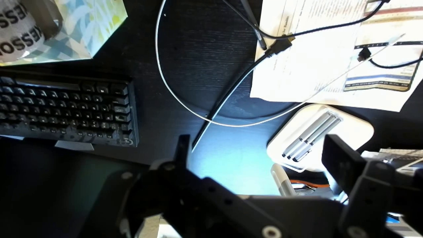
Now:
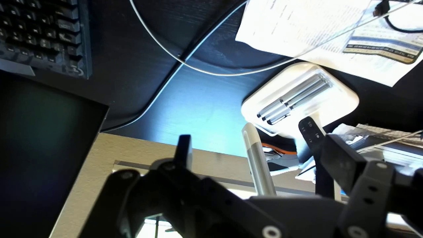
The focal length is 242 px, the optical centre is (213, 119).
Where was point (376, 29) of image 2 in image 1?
[366, 69]
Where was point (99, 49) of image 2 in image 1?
[143, 121]
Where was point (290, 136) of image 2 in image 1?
[318, 169]
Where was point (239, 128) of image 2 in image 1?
[268, 168]
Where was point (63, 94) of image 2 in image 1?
[121, 162]
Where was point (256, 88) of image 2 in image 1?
[276, 131]
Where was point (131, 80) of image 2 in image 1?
[169, 141]
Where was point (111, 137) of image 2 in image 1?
hidden
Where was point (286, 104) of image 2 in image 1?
[306, 141]
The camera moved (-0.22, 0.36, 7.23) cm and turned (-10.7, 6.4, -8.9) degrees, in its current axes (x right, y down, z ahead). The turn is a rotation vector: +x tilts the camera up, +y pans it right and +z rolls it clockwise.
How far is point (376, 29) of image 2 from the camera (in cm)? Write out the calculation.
Same point in image 1: (366, 69)
Lens distortion: small
With the camera's turn undone = (366, 69) rotated by (10.7, -6.4, 8.9) degrees = (346, 47)
Parallax in x = 346 − 376 = -30 px
Pixels from centre = 346 − 213 = 133 px
Depth = (focal length × move right − pixels from centre × move ahead) ÷ parallax = (242 × (-0.22) − 133 × 7.23) ÷ (-30) = (-53.24 − 961.59) ÷ (-30) = -1014.83 ÷ (-30) = 33.8 cm
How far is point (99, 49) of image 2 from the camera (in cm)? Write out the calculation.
Same point in image 1: (143, 121)
Lens distortion: small
With the camera's turn undone = (143, 121) rotated by (10.7, -6.4, 8.9) degrees = (115, 61)
Parallax in x = 115 − 99 = 16 px
Pixels from centre = 115 − 213 = -98 px
Depth = (focal length × move right − pixels from centre × move ahead) ÷ parallax = (242 × (-0.22) − (-98) × 7.23) ÷ 16 = (-53.24 − (-708.54)) ÷ 16 = 655.3 ÷ 16 = 41.0 cm
